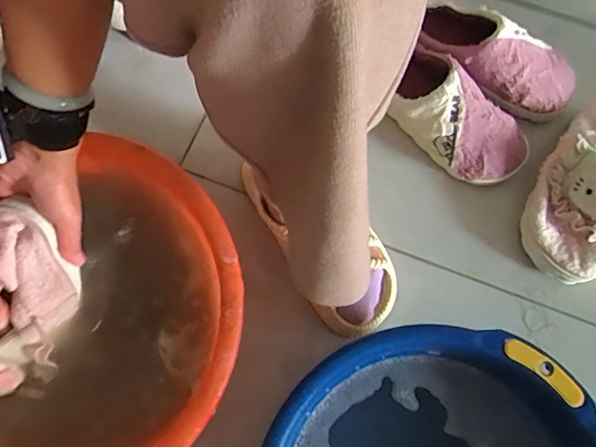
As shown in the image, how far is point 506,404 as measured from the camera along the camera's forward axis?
444 mm

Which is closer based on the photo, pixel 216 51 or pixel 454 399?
pixel 216 51

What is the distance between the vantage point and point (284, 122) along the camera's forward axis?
0.251m

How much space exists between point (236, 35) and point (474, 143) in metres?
0.435

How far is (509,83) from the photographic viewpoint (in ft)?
1.947

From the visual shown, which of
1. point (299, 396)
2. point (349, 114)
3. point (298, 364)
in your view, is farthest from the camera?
point (298, 364)

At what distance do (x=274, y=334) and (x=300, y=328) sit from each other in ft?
0.170

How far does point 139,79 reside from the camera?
2.216 ft

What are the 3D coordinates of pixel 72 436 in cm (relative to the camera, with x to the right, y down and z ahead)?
(-22.1, 20.9, 45.2)

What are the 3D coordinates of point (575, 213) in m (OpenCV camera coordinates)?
(0.341, -0.012, 0.548)

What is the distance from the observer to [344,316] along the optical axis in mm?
531

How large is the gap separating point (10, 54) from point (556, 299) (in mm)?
625

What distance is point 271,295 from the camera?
0.762 meters

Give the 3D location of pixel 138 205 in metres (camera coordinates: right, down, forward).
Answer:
(-0.178, -0.020, 0.516)

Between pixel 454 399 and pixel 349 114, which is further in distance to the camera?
pixel 454 399

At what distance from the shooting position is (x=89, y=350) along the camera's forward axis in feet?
1.590

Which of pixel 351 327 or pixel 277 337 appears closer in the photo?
pixel 351 327

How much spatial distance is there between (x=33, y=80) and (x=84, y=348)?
10.77 inches

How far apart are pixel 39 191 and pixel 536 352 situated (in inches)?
19.40

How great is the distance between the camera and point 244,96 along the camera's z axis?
0.837ft

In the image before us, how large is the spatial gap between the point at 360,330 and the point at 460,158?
0.819 feet

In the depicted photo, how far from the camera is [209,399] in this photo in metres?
0.422

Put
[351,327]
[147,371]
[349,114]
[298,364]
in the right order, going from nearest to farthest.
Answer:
[349,114] → [147,371] → [351,327] → [298,364]
